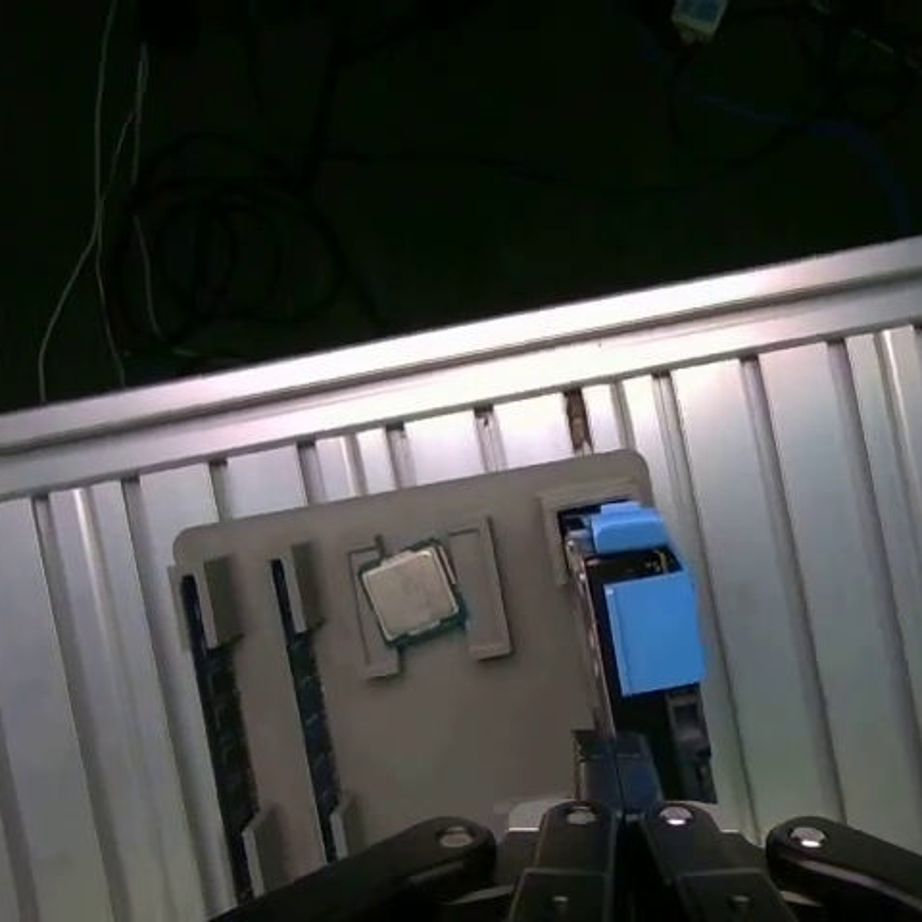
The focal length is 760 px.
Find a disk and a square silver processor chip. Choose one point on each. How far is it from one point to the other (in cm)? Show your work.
Disk: at (646, 623), depth ≈ 17.6 cm
Square silver processor chip: at (412, 594), depth ≈ 31.5 cm
Difference across the image ≈ 8.5 cm
Depth difference = 31.5 - 17.6 = 13.9 cm
Straight-line distance = √(difference across the image² + depth difference²) = √(8.5² + 13.9²) = 16.3 cm
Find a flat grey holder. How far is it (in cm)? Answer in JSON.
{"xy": [458, 738], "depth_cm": 32.8}
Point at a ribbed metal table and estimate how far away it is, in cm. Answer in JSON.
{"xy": [917, 540], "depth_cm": 33.9}
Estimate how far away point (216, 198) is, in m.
1.150
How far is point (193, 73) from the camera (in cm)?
114.9
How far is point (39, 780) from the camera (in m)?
0.331
